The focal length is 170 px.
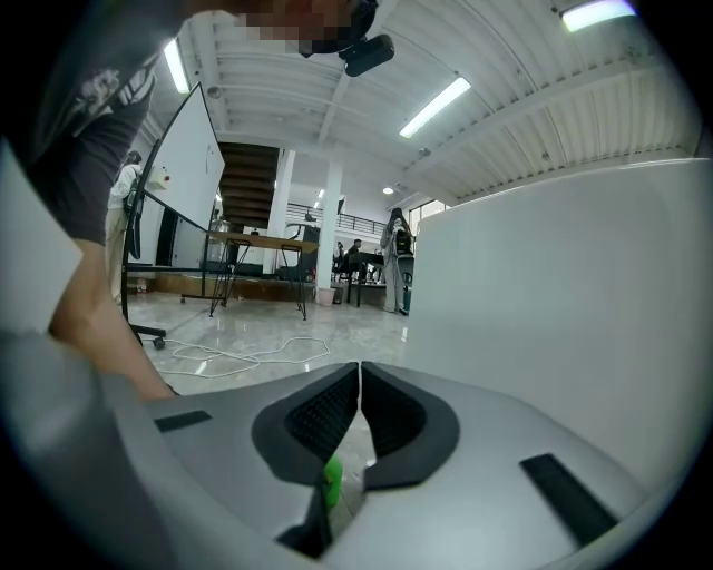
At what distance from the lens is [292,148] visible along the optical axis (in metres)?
2.456

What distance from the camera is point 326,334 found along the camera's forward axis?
125.4cm

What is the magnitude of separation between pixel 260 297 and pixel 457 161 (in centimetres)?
426.4

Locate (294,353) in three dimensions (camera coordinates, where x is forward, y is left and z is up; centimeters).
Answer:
(86.5, 36.0, -41.3)

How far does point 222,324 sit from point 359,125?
322.2cm

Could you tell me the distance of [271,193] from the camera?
342.7cm

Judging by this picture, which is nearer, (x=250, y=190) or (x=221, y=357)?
(x=221, y=357)

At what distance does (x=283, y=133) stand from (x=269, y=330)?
10.262 ft

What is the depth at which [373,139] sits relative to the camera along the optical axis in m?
2.452

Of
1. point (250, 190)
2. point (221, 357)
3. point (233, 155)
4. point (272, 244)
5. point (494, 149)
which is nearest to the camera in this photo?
point (221, 357)

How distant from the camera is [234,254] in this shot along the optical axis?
3.075 metres

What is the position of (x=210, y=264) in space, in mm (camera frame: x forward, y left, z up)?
(2679, 2938, 305)

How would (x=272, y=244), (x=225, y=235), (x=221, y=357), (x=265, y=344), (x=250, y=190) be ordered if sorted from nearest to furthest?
1. (x=221, y=357)
2. (x=265, y=344)
3. (x=225, y=235)
4. (x=272, y=244)
5. (x=250, y=190)

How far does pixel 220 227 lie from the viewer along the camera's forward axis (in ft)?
9.114

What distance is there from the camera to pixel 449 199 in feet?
12.775

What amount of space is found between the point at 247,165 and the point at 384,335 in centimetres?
407.6

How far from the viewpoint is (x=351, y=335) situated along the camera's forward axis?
1.288 metres

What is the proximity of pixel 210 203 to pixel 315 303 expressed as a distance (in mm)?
1986

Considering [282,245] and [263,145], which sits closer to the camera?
[282,245]

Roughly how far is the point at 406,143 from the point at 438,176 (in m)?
1.225

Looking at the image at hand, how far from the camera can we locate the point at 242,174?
9.112 ft

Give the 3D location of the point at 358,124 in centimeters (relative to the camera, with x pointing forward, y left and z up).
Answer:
(212.0, 1.3, 249.3)

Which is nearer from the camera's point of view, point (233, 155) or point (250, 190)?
point (233, 155)
